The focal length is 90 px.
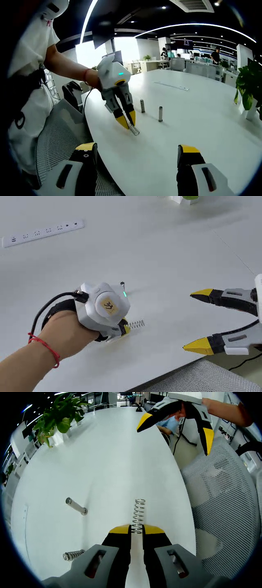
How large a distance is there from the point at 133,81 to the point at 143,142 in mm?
637

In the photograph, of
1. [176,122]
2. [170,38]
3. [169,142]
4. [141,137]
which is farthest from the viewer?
[170,38]

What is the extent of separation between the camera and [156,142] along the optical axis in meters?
0.227

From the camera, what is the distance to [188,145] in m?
0.192

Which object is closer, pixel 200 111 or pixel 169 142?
pixel 169 142

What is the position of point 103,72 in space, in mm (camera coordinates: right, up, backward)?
(-70, 70, -174)

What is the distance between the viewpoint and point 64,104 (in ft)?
1.003

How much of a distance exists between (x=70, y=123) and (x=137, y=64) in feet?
15.056

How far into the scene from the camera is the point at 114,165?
0.588 feet

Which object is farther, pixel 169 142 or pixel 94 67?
pixel 94 67

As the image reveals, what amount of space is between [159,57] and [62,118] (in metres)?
6.732

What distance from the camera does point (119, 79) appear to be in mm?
187

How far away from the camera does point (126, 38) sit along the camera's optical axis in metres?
4.008

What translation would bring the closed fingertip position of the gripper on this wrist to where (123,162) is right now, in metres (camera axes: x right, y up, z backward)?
(-0.035, -0.088, -0.061)

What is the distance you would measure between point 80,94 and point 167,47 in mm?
3947

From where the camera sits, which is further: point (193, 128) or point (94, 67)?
point (94, 67)

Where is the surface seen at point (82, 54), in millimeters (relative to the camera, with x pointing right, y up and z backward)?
(-2524, 2378, -3117)

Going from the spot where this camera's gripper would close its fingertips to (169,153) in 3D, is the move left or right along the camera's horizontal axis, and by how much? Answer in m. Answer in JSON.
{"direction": "right", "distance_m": 0.085}

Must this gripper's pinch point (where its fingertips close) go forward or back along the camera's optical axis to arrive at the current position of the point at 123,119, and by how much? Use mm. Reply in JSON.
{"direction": "forward", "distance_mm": 112}

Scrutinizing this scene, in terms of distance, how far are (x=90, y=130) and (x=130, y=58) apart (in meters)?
5.096

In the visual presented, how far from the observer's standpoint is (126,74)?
189 mm

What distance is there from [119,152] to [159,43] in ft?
21.037

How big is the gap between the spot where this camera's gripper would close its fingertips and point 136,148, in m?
0.114

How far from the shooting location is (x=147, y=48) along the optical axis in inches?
191.57

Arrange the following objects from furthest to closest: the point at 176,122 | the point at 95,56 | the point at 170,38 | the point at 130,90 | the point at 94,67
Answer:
the point at 170,38 > the point at 95,56 > the point at 94,67 > the point at 130,90 > the point at 176,122

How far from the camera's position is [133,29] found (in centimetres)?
322.2

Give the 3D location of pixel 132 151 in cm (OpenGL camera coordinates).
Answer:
(-0.8, -13.1, -21.3)
